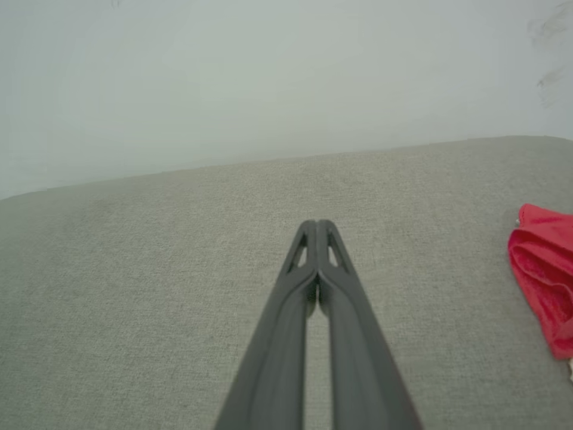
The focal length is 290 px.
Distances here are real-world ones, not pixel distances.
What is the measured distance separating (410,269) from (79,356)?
11.31 inches

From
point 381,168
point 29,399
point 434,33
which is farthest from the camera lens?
point 434,33

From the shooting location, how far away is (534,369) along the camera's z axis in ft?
0.557

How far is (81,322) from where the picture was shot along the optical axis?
0.278 meters

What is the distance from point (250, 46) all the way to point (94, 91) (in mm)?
355

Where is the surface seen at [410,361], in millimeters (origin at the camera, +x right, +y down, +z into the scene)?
(85, 99, 191)

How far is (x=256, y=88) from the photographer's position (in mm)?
574

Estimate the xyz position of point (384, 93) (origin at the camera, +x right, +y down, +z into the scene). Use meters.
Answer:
(0.187, -0.233, 0.541)

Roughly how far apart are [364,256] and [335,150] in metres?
0.410

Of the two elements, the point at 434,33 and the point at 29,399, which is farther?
the point at 434,33

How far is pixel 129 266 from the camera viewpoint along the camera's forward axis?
1.060ft

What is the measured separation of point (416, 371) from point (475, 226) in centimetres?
15.5

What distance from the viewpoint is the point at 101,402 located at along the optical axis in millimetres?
221

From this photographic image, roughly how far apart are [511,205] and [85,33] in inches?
29.37

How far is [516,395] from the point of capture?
0.163m

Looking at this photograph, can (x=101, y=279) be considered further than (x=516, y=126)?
No

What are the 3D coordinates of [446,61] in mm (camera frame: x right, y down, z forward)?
(286, -275, 489)

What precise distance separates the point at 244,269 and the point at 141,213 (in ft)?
0.678

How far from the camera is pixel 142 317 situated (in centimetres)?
26.6

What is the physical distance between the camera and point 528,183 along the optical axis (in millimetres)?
299

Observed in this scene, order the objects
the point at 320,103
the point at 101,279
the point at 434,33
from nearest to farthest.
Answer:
the point at 101,279, the point at 434,33, the point at 320,103

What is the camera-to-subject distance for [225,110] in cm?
61.2
